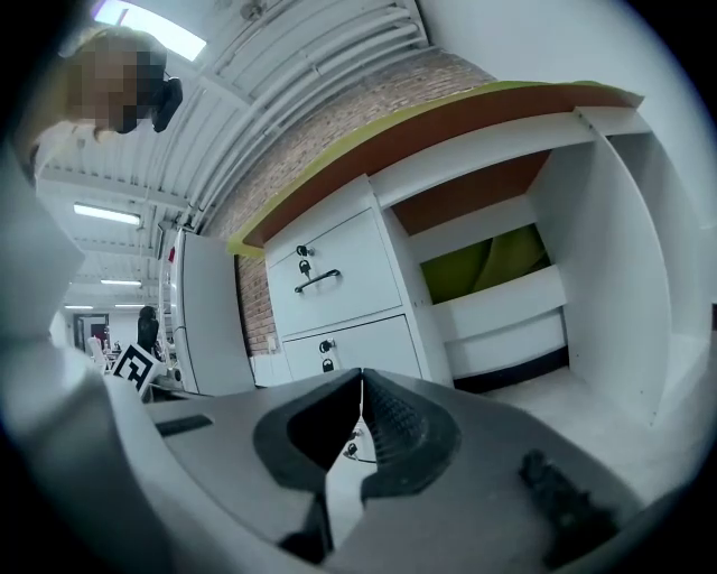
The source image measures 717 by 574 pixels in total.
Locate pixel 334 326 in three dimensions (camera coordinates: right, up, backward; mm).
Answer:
(-53, -74, -308)

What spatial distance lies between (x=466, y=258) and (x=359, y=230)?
1.694 feet

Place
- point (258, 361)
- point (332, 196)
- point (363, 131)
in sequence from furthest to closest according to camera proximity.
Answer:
1. point (258, 361)
2. point (332, 196)
3. point (363, 131)

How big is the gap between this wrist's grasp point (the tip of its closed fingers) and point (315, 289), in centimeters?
24.4

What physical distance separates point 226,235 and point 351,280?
2323 millimetres

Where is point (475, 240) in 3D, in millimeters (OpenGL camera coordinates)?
(422, 175, -553)

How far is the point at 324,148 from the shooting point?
1.082 m

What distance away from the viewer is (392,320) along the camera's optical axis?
259mm

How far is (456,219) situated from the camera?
577mm

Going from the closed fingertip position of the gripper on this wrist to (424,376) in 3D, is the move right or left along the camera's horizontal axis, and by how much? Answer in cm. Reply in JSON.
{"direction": "right", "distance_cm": 10.0}

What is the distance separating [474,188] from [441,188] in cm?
12.1

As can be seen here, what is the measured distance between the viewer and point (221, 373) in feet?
3.484

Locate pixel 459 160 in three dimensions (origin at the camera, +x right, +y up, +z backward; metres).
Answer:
(0.166, 0.216, -0.226)

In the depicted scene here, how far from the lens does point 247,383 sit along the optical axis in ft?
4.044

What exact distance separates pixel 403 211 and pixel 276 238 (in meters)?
0.373

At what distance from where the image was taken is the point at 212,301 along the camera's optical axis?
1.183 meters

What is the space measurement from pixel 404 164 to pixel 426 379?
1.215ft

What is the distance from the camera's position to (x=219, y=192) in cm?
174.2

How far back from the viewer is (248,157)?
1504mm

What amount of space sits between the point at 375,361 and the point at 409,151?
0.378 m

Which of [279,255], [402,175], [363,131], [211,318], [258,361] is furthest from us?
[258,361]

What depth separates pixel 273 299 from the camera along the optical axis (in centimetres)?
39.3

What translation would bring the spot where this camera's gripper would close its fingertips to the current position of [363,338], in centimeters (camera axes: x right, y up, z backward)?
(0.9, -3.4, -17.4)

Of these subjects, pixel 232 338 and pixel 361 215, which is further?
pixel 232 338

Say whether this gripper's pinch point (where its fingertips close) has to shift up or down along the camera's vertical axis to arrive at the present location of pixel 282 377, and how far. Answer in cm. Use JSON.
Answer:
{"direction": "down", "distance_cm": 64.5}

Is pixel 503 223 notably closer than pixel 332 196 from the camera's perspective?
No
